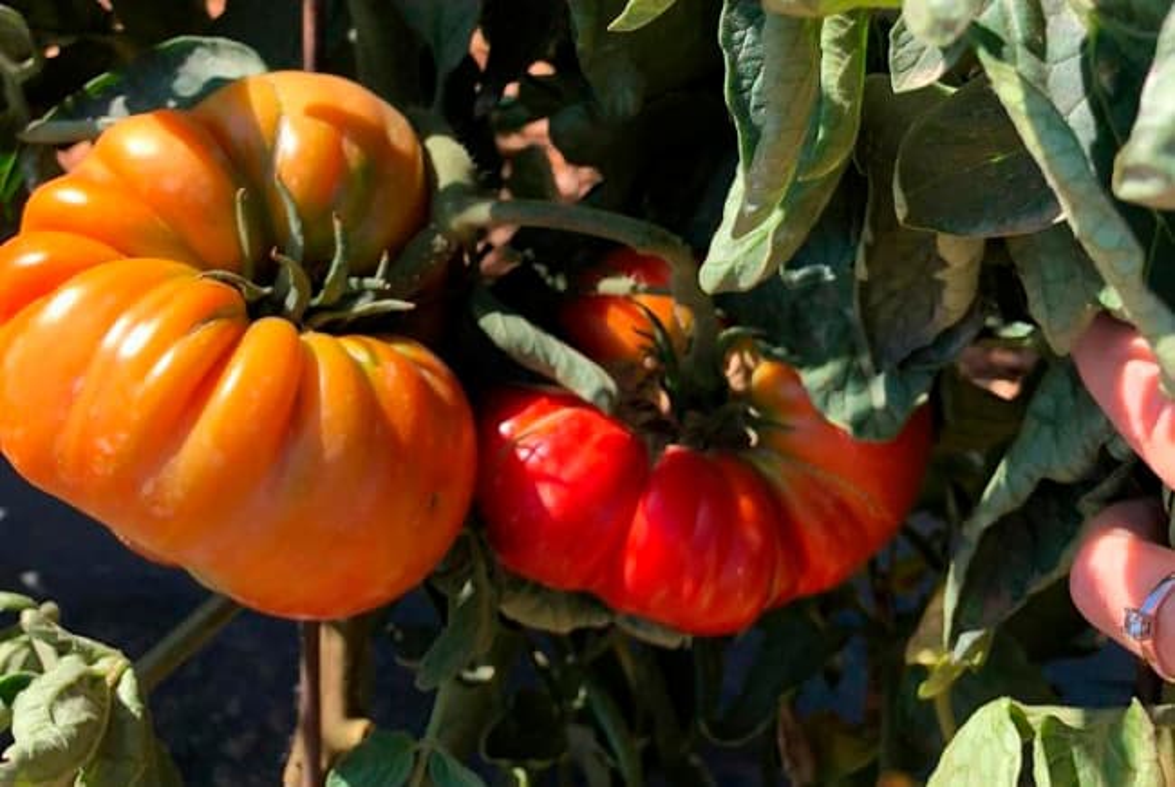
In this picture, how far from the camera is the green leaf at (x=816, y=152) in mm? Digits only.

436

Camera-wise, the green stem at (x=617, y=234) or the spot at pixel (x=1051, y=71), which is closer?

spot at pixel (x=1051, y=71)

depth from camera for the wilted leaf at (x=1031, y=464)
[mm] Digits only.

497

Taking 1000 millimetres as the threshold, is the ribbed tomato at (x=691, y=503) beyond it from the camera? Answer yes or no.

No.

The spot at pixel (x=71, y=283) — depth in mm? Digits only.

482

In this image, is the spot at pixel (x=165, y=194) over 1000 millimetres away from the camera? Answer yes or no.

No.

